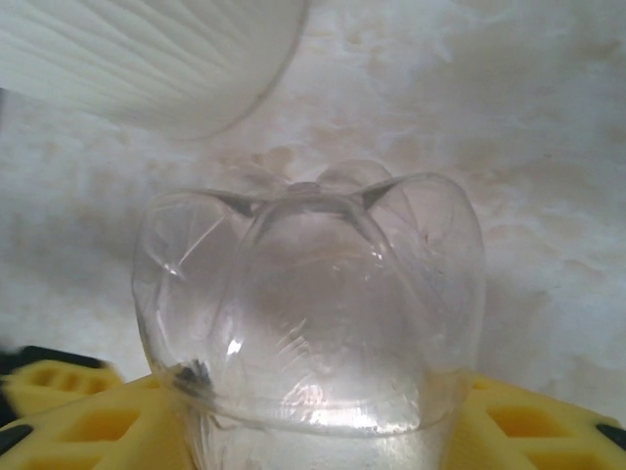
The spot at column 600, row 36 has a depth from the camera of 21 cm.
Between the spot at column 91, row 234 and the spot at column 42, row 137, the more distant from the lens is the spot at column 42, row 137.
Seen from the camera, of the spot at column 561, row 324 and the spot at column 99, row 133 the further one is the spot at column 99, row 133.
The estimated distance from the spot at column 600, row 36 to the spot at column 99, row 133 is 46 cm.
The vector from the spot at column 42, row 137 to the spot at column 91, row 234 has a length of 18 cm.
